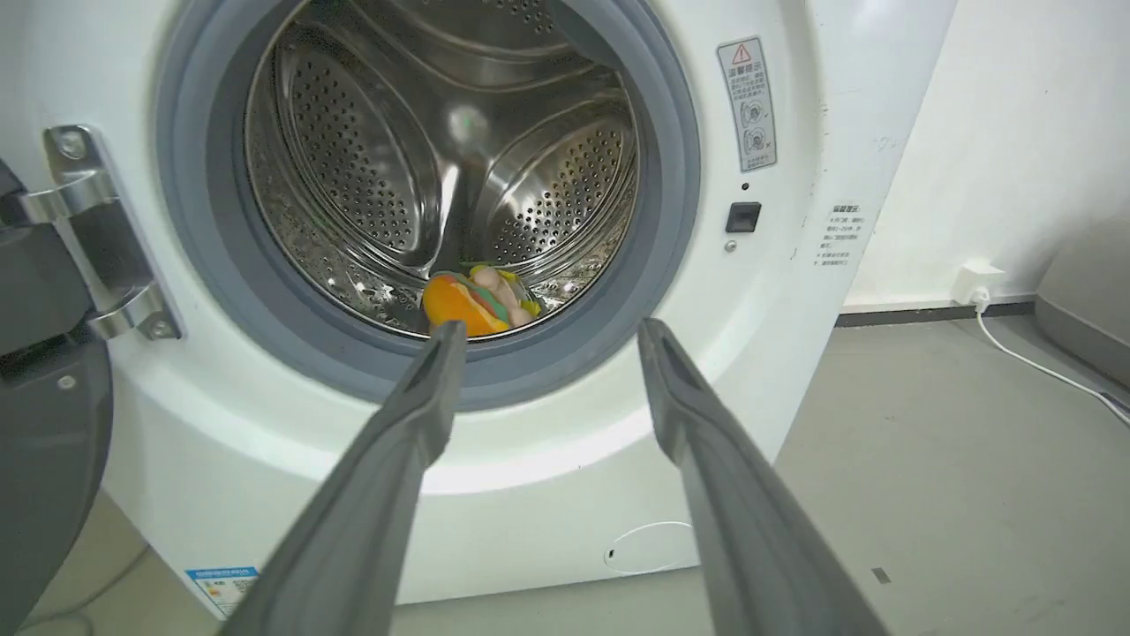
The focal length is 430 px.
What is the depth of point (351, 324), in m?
0.39
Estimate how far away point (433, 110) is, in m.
0.59
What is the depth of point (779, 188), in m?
0.30
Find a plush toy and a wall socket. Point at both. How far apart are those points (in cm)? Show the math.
Plush toy: at (484, 299), depth ≈ 51.8 cm
Wall socket: at (978, 275), depth ≈ 99.7 cm
Difference in the image plane ≈ 110.4 cm
Depth difference = 99.7 - 51.8 = 47.9 cm
Distance = sqrt(difference in the image plane^2 + depth difference^2) = sqrt(110.4^2 + 47.9^2) = 120.3 cm
